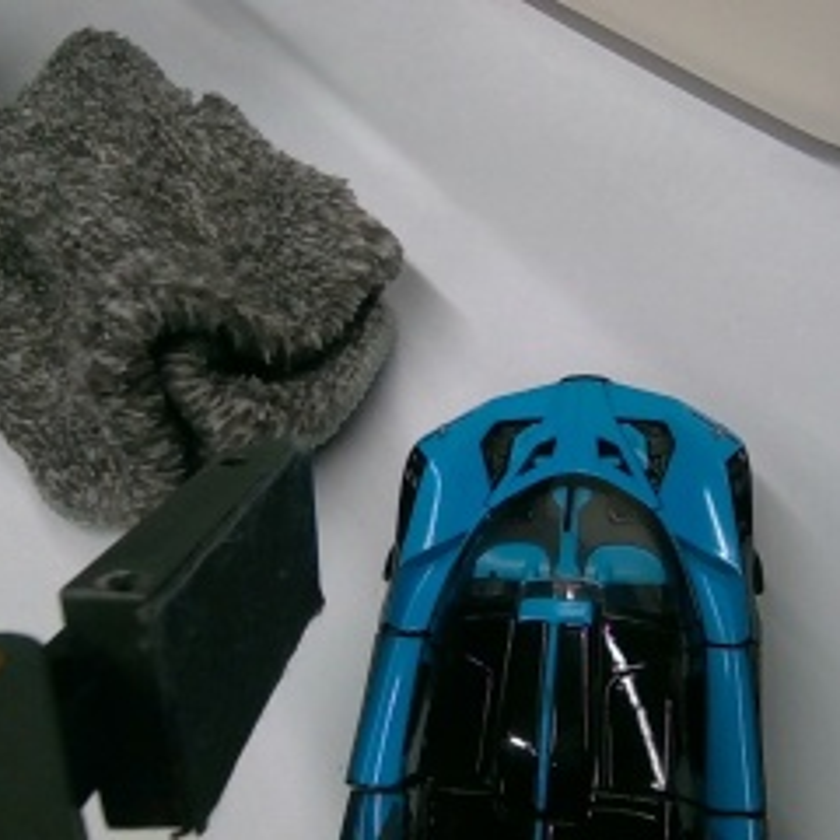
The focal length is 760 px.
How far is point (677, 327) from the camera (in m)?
0.196
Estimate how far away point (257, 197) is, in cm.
20.1
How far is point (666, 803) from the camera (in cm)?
10.9
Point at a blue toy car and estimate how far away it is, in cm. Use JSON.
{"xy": [565, 631], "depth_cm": 12.1}
